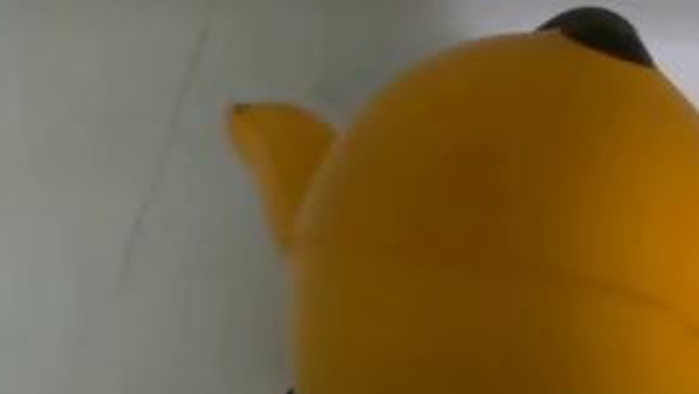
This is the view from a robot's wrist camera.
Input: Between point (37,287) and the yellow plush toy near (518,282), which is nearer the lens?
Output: The yellow plush toy near (518,282) is in front.
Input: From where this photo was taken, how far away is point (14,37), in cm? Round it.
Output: That's 22 centimetres.
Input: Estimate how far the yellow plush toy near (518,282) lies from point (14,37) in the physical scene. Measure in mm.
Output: Looks like 187 millimetres.
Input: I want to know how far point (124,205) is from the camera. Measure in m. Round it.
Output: Roughly 0.20 metres.
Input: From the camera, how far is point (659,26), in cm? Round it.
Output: Somewhere near 18 centimetres.
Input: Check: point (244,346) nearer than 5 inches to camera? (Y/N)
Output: N
